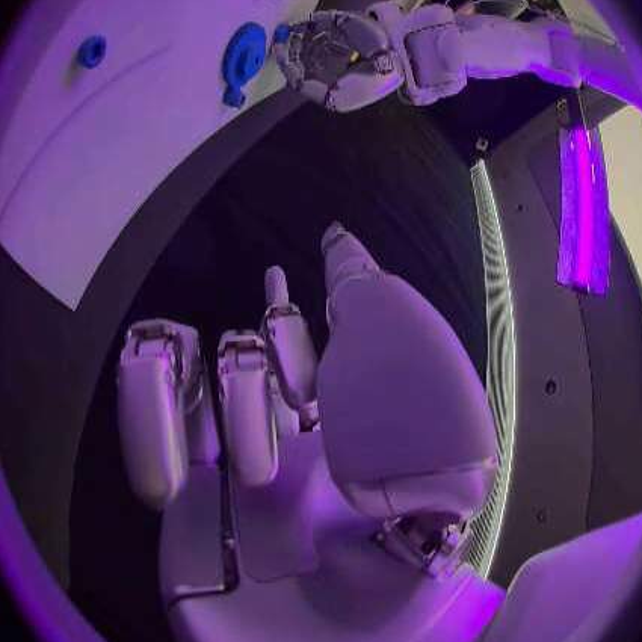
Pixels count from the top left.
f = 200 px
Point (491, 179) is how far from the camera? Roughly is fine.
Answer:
155 centimeters
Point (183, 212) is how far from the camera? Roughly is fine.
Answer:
24 centimeters
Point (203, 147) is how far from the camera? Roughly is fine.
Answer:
19 centimeters
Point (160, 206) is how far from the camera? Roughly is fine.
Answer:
18 centimeters
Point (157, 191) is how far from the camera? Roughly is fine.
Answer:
16 centimeters
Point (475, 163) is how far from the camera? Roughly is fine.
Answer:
179 centimeters
